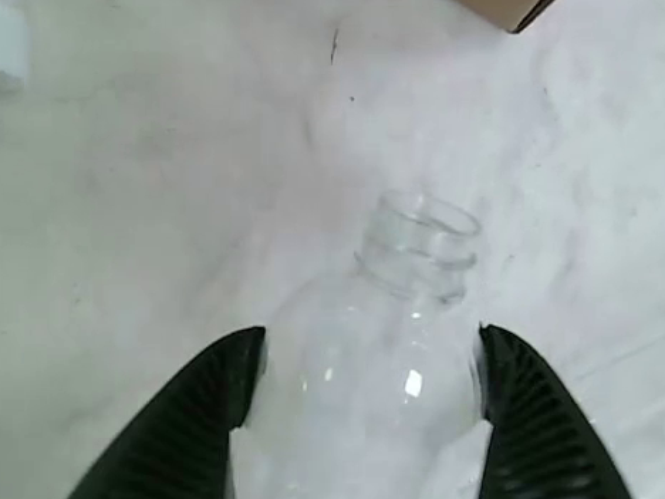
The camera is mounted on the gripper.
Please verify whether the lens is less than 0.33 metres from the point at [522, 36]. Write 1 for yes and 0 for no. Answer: 1
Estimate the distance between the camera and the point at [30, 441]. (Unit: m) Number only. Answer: 0.179
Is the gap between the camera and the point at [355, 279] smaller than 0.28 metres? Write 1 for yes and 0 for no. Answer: 1
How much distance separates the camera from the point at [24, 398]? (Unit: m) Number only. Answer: 0.180
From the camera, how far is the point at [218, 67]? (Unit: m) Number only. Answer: 0.181
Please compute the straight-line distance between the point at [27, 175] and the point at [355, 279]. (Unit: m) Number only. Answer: 0.092
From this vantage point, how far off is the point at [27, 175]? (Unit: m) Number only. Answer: 0.180
